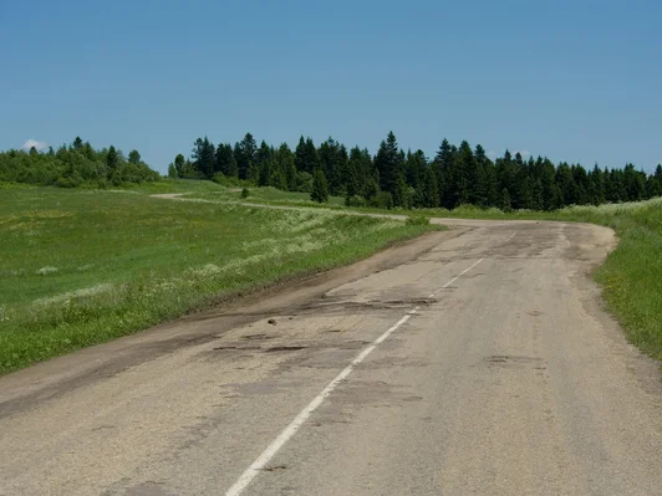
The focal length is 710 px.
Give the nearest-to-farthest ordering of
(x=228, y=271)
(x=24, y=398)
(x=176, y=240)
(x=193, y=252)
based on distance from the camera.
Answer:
(x=24, y=398) → (x=228, y=271) → (x=193, y=252) → (x=176, y=240)

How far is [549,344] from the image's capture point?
12.2 meters

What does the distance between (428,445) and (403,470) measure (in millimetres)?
720

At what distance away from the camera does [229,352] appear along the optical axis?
39.9ft

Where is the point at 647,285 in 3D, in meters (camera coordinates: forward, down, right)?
(17.40, 0.93, 7.84)

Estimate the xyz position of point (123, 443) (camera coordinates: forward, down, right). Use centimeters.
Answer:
(723, 199, -210)

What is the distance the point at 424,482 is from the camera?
237 inches

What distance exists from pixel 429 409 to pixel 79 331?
30.1 feet

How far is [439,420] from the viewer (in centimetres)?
782

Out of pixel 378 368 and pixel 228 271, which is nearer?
pixel 378 368

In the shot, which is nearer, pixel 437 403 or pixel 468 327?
pixel 437 403

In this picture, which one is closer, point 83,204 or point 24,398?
point 24,398

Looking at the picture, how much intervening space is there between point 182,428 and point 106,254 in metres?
39.7

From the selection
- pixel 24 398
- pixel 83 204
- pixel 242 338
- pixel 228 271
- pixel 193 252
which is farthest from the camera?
pixel 83 204

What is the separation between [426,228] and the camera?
4241cm

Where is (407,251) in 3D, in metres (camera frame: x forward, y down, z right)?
(31.88, 0.17, 3.45)

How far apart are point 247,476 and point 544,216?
2095 inches

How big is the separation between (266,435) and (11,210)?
74.6m

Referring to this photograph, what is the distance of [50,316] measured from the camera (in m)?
17.2

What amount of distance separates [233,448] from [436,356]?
510 centimetres

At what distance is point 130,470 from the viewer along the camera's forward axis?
6.42m

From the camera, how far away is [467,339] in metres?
12.7

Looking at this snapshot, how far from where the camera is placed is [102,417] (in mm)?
8306
